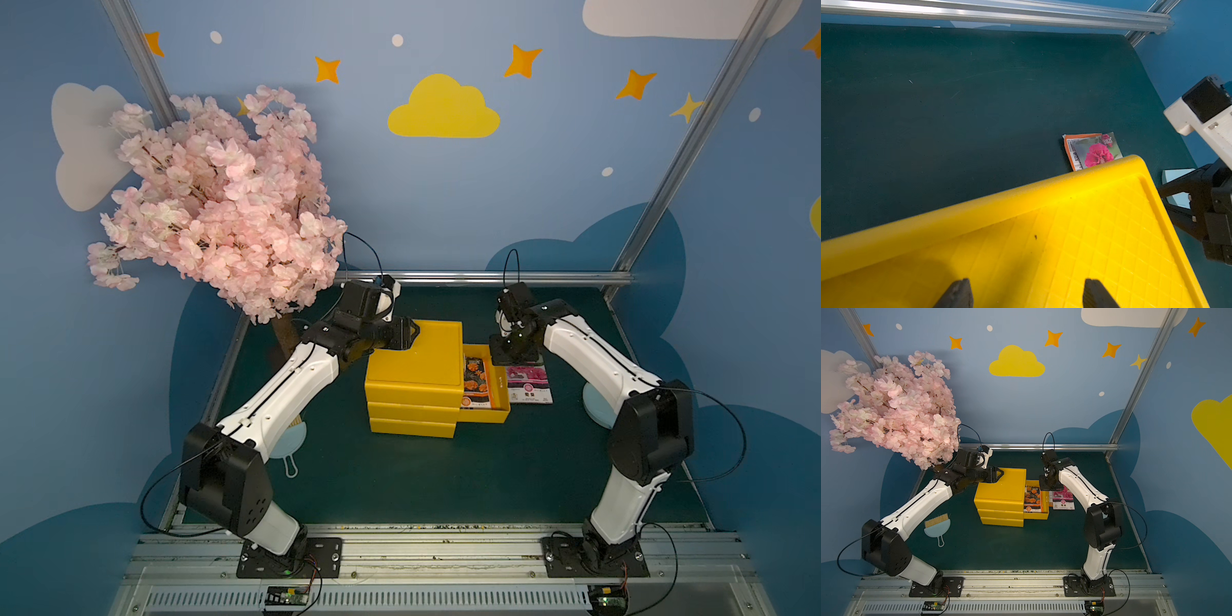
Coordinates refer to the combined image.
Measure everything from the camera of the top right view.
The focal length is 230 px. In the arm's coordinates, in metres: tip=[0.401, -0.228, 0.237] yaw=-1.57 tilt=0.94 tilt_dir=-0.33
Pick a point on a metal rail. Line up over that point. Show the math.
Metal rail: pixel (917, 4)
Going straight down, the gripper lands at: (1009, 271)
Offset right in the image ~ -0.097 m
Offset up in the image ~ 0.317 m
Image right, in the arm's axes = (cos(yaw), sin(yaw)) = (cos(-1.57), sin(-1.57)) = (0.001, -1.000)
Image up, in the arm's axes = (-sin(yaw), cos(yaw)) = (1.000, 0.001)
Move = offset right * image right + offset up * image up = -0.097 * (0.001, -1.000) + 0.317 * (1.000, 0.001) = (0.317, 0.097) m
Target = tip + move = (0.401, -0.228) + (0.317, 0.097) = (0.718, -0.131) m
Length of the move = sqrt(0.317**2 + 0.097**2) = 0.332 m
Lined up before moving (within 0.02 m)? 0.332 >= 0.02, so no
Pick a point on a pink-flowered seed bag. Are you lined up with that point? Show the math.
Pink-flowered seed bag: pixel (1096, 152)
Going straight down, the gripper lands at: (1009, 271)
Offset right in the image ~ 0.241 m
Offset up in the image ~ 0.169 m
Image right, in the arm's axes = (cos(yaw), sin(yaw)) = (cos(-1.57), sin(-1.57)) = (0.001, -1.000)
Image up, in the arm's axes = (-sin(yaw), cos(yaw)) = (1.000, 0.001)
Move = offset right * image right + offset up * image up = 0.241 * (0.001, -1.000) + 0.169 * (1.000, 0.001) = (0.169, -0.241) m
Target = tip + move = (0.401, -0.228) + (0.169, -0.241) = (0.570, -0.469) m
Length of the move = sqrt(0.169**2 + (-0.241)**2) = 0.294 m
Lined up (within 0.02 m)? 0.294 >= 0.02, so no
